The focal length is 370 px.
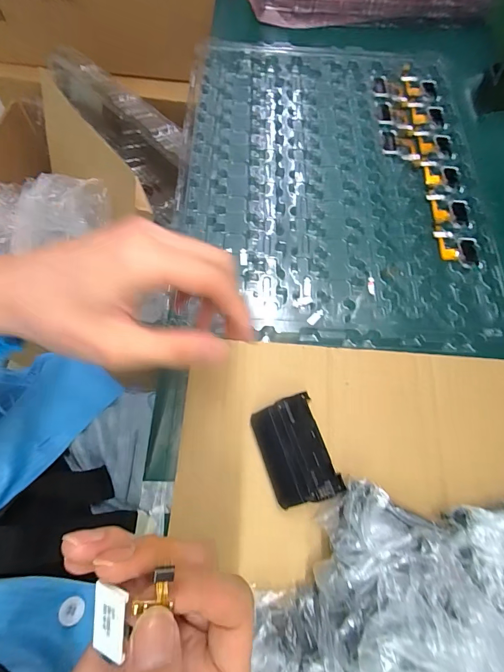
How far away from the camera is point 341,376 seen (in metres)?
0.296

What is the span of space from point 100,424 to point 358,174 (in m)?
0.374

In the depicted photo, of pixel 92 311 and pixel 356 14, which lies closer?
pixel 92 311

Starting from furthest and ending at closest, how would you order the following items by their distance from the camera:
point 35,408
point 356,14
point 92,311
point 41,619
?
point 356,14 > point 35,408 > point 41,619 > point 92,311

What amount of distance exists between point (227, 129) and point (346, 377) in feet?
0.971

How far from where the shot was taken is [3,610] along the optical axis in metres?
0.281

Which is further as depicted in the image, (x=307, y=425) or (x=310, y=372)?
(x=310, y=372)

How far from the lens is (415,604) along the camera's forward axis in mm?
206

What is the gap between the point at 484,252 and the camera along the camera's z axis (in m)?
0.347

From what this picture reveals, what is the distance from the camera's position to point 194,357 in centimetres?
21.1

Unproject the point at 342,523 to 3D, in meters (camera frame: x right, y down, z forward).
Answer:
(0.060, 0.123, 0.243)

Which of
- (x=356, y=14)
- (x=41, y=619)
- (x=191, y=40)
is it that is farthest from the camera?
(x=191, y=40)

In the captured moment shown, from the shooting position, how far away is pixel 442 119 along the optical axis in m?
0.417

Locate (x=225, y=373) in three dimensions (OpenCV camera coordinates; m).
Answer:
(-0.020, 0.029, 0.287)

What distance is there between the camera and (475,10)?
1.580 feet

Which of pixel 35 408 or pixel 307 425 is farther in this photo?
pixel 35 408

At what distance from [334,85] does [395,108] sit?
0.077 metres

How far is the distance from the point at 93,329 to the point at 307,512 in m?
0.185

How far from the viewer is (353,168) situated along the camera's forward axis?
1.272 feet

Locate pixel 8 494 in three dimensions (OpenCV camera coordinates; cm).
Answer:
(-20.8, 13.6, 31.6)

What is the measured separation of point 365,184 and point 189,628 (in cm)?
38.7

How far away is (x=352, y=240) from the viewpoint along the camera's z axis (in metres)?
0.349

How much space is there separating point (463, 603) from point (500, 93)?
1.565 feet
